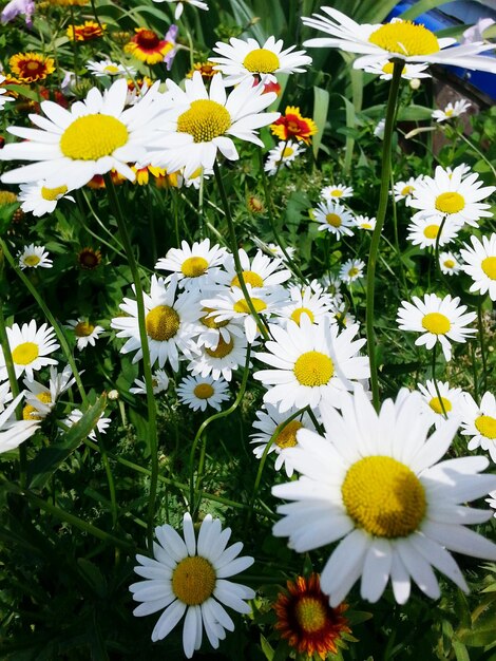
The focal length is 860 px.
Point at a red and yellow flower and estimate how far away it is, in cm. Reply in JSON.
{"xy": [293, 126], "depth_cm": 94.5}
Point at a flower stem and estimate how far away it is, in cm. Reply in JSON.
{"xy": [378, 225], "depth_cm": 43.1}
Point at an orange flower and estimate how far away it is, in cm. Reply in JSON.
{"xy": [148, 46], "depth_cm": 100.9}
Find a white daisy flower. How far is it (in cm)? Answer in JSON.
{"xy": [192, 582], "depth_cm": 48.9}
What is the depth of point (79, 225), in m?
0.86
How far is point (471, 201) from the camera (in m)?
0.70
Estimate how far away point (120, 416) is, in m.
0.81
